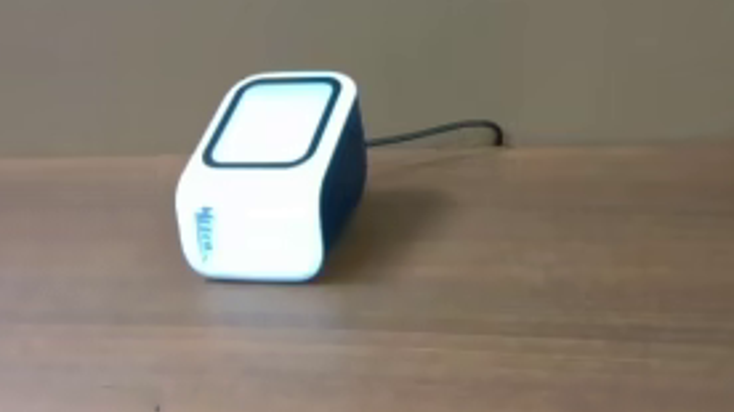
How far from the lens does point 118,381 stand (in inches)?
17.85

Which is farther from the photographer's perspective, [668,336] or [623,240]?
[623,240]

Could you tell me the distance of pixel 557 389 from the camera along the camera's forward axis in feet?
1.264

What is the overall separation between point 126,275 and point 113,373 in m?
0.102

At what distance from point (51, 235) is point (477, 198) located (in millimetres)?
290

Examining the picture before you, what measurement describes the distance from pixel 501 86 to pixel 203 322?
26.6 centimetres

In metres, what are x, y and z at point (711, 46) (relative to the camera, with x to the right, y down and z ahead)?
(0.232, -0.107, 0.551)

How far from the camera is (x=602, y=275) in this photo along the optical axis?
1.507 ft

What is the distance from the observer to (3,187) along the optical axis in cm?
71.6

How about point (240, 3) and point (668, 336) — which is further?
point (240, 3)

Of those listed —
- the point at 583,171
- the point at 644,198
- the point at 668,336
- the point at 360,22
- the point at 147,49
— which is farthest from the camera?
the point at 147,49

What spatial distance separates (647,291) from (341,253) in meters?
0.185

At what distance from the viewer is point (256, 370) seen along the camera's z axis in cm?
44.1

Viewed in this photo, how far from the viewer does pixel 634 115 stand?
0.590 metres

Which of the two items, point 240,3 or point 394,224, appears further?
point 240,3

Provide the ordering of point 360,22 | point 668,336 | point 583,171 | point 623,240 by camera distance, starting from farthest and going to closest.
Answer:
point 360,22, point 583,171, point 623,240, point 668,336

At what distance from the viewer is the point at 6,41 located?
0.719 metres

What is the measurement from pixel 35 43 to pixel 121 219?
184mm

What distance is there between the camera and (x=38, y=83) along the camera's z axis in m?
0.730

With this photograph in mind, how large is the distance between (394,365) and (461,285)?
73 mm

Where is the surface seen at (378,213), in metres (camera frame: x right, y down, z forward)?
(0.010, 0.005, 0.568)

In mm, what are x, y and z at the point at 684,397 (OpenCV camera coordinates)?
(139, 84, 364)

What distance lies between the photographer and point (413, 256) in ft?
1.680
